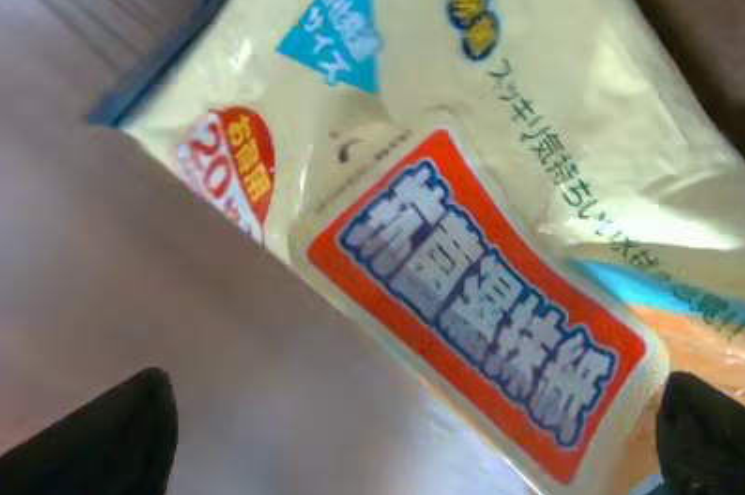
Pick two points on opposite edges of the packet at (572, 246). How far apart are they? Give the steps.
True size ≈ 9.3 cm
Edges: (444, 396), (695, 103)
Size in pixels = √((695 - 444)² + (396 - 103)²) = 386 px
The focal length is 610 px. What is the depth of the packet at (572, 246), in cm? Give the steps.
Depth = focal length · true size / size in pixels = 610 · 9.3 / 386 = 14.7 cm
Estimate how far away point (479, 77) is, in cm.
14.3
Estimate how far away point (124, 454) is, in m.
0.079
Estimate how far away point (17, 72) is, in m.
0.215
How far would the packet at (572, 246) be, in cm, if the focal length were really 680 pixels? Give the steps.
Depth = focal length · true size / size in pixels = 680 · 9.3 / 386 = 16.4 cm
